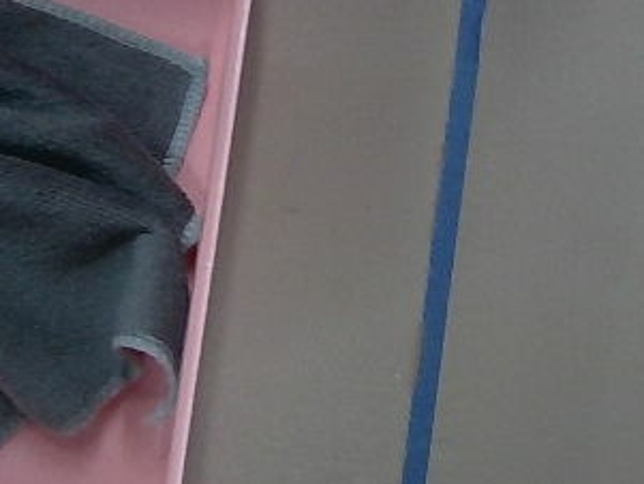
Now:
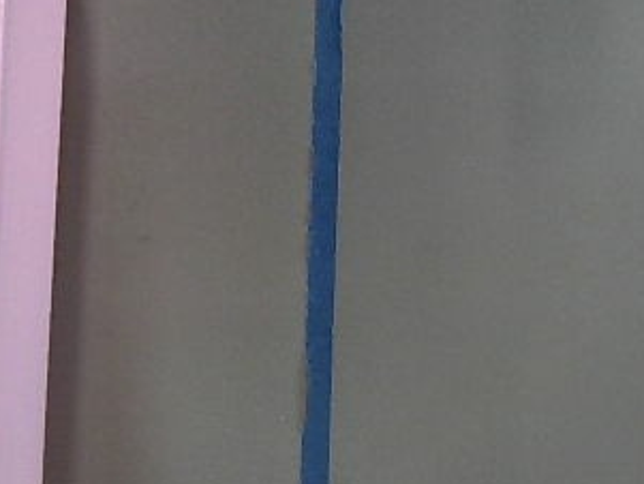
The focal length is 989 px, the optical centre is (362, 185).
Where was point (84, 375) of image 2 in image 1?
[231, 325]
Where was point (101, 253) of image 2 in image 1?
[255, 220]
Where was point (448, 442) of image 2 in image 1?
[541, 410]
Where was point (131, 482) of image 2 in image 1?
[264, 421]
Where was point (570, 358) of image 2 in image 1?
out of view
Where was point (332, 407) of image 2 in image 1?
[443, 371]
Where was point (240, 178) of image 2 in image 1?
[381, 164]
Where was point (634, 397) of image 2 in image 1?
out of view
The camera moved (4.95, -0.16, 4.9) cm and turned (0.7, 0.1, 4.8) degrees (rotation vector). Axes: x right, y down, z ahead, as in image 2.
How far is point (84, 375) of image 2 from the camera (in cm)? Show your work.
In image 1: (231, 325)
Lens distortion: small
Without the rotation = (231, 325) rotated by (-0.7, -0.1, -4.8) degrees = (242, 348)
Shift in x = 242 − 84 = 158 px
Pixels from centre = 242 − 362 = -120 px
Depth = (focal length × move right − pixels from centre × move ahead) / shift = (989 × 4.95 − (-120) × 4.9) / 158 = (4895.55 − (-588)) / 158 = 5483.55 / 158 = 34.7 cm
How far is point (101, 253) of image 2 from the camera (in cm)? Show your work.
In image 1: (255, 220)
Lens distortion: small
Without the rotation = (255, 220) rotated by (-0.7, -0.1, -4.8) degrees = (257, 241)
Shift in x = 257 − 101 = 156 px
Pixels from centre = 257 − 362 = -105 px
Depth = (focal length × move right − pixels from centre × move ahead) / shift = (989 × 4.95 − (-105) × 4.9) / 156 = (4895.55 − (-514.5)) / 156 = 5410.05 / 156 = 34.7 cm
